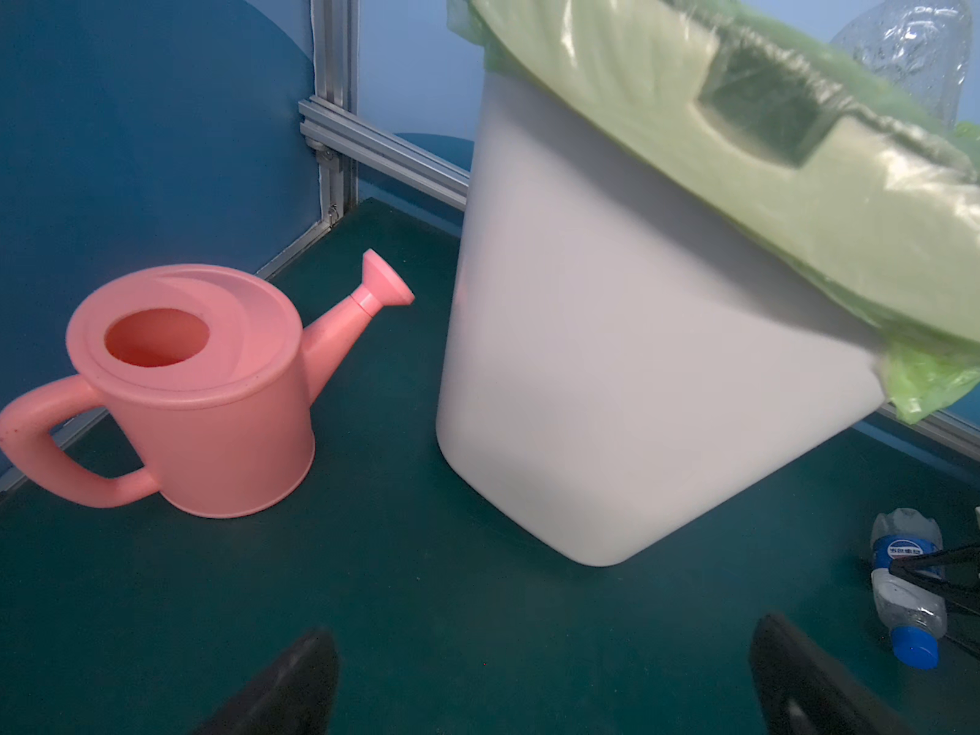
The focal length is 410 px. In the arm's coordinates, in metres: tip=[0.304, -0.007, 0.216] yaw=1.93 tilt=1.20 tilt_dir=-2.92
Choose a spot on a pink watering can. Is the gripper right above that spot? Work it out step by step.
Pink watering can: pixel (159, 320)
Spot straight below the gripper: (410, 733)
Error right in the picture ~ -0.169 m
Error up in the picture ~ 0.149 m
Picture right, in the arm's axes = (cos(yaw), sin(yaw)) = (cos(1.93), sin(1.93)) = (-0.352, 0.936)
Picture up, in the arm's axes = (-sin(yaw), cos(yaw)) = (-0.936, -0.352)
Move = error right * picture right + error up * picture up = -0.169 * (-0.352, 0.936) + 0.149 * (-0.936, -0.352) = (-0.080, -0.211) m
Target = tip + move = (0.304, -0.007) + (-0.080, -0.211) = (0.224, -0.218) m
Distance to move = sqrt((-0.080)**2 + (-0.211)**2) = 0.226 m
Lined up (within 0.02 m)? 0.226 >= 0.02, so no
